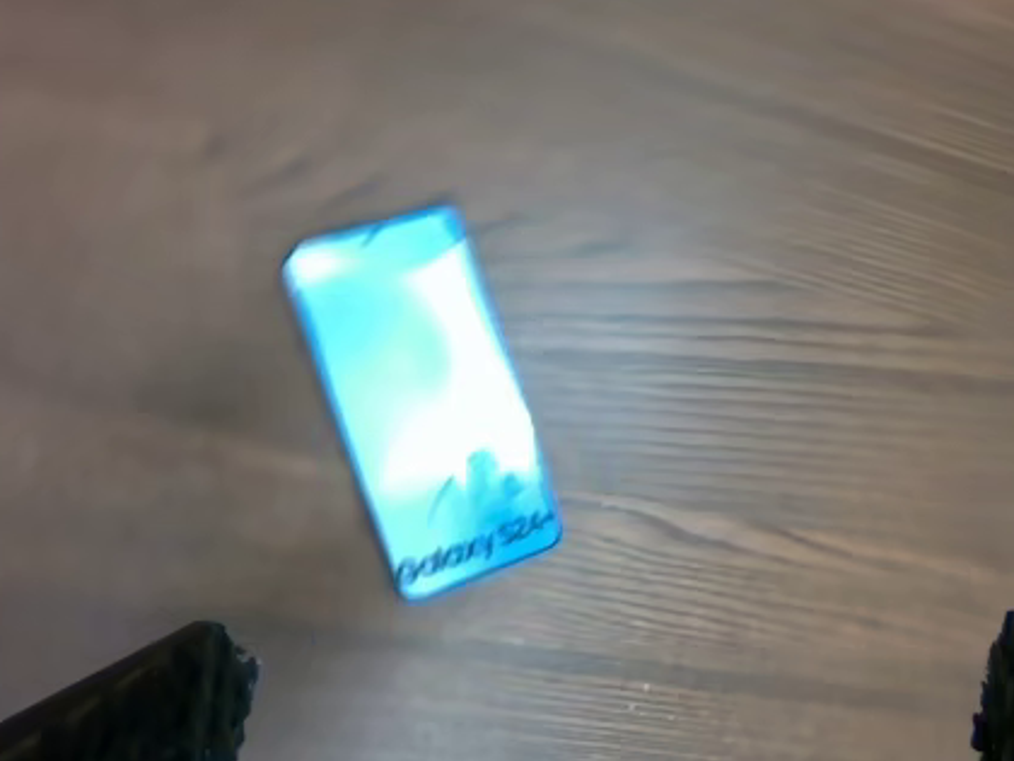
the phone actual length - 6 inches
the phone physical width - 3 inches
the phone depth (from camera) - 13 inches
